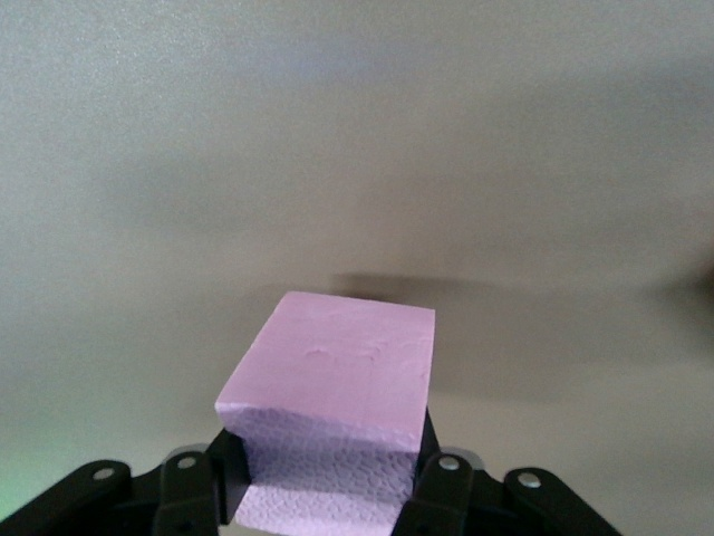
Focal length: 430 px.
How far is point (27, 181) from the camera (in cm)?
19.1
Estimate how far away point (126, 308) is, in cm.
21.4
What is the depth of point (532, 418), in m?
0.218
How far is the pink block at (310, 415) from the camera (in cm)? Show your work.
Actual span ≈ 5.8 cm
Edges: (215, 404), (421, 428)
Span in pixels = √((421 - 215)² + (428 - 404)²) = 207 px
Distance = focal length · actual span / span in pixels = 430 · 5.8 / 207 = 12.0 cm
